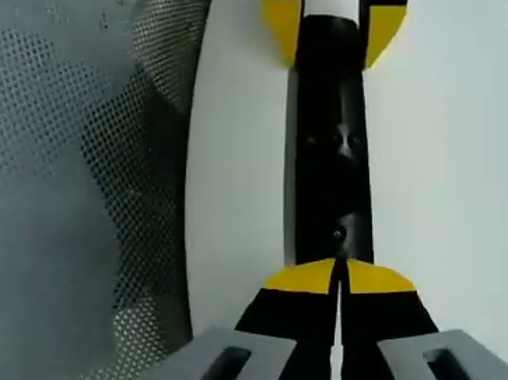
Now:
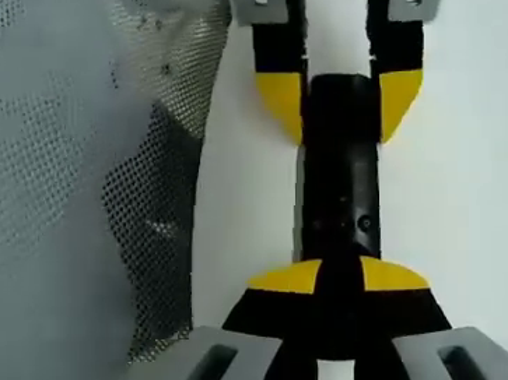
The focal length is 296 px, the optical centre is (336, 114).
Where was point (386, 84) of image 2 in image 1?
[375, 15]
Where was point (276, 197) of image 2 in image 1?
[274, 115]
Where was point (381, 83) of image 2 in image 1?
[371, 13]
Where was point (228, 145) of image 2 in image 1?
[225, 71]
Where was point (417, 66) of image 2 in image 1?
[403, 3]
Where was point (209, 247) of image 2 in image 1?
[207, 168]
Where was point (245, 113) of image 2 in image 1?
[241, 43]
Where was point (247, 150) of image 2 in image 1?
[244, 74]
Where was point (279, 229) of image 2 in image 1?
[278, 144]
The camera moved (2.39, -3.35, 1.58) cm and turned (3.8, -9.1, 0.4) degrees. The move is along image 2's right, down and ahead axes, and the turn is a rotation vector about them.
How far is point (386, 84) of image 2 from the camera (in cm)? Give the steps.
In image 1: (375, 15)
Lens distortion: too large to triangulate
Depth by eye ~ 14.3 cm
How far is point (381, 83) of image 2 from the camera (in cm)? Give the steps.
In image 1: (371, 13)
Lens distortion: too large to triangulate
Depth by eye ~ 14.3 cm
